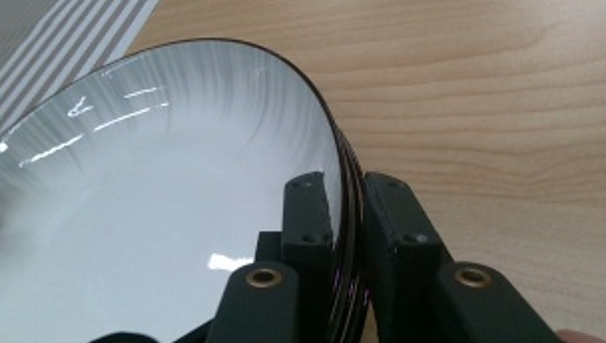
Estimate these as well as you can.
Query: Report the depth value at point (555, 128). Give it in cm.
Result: 14.9 centimetres
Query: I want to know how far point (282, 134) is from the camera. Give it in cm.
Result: 15.7 centimetres
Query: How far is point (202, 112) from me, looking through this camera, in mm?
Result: 184 millimetres
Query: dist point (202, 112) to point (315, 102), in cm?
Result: 7.3 centimetres
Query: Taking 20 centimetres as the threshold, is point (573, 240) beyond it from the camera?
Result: no
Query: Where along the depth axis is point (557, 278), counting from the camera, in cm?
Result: 12.1 centimetres
